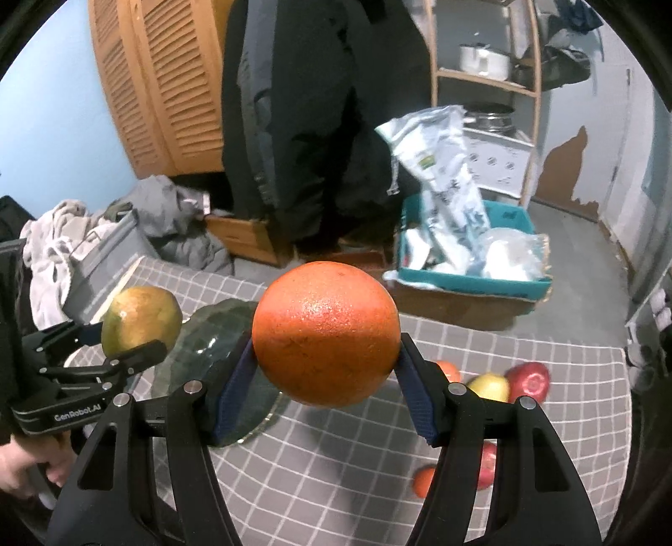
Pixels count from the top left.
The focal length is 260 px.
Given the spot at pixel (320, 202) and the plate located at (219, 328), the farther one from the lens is the spot at pixel (320, 202).
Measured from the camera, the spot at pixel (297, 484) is 230 mm away.
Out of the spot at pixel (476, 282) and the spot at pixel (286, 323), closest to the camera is the spot at pixel (286, 323).
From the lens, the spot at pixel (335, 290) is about 94 mm away.
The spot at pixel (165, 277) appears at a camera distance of 518 mm.
